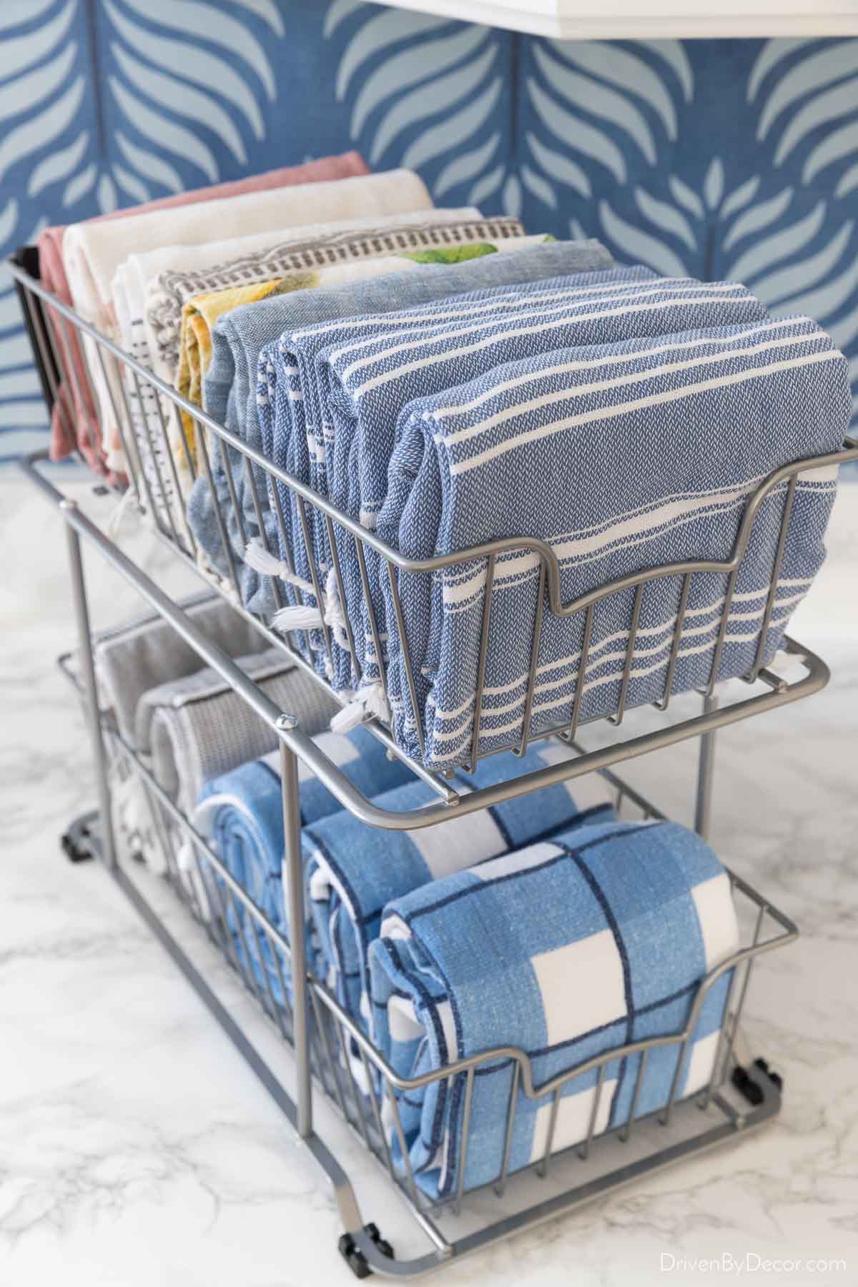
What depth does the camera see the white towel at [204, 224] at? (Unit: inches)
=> 45.6 inches
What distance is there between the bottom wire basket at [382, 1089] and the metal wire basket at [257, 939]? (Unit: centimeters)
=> 13.5 centimeters
